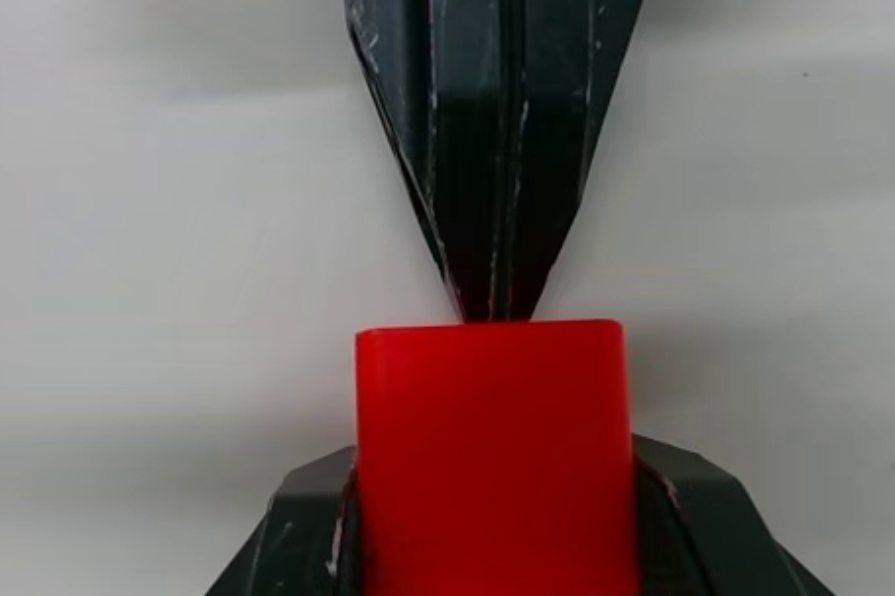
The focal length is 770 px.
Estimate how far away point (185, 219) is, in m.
0.11
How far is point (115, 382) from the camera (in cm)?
10.8
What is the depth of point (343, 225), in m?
0.11
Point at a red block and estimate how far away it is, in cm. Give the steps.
Pixel: (494, 433)
Edge pixels: (358, 468), (633, 457)
Span in the image = √((633 - 358)² + (468 - 457)²) = 275 px
Physical span ≈ 2.8 cm
Distance = focal length · physical span / span in the image = 770 · 2.8 / 275 = 7.8 cm
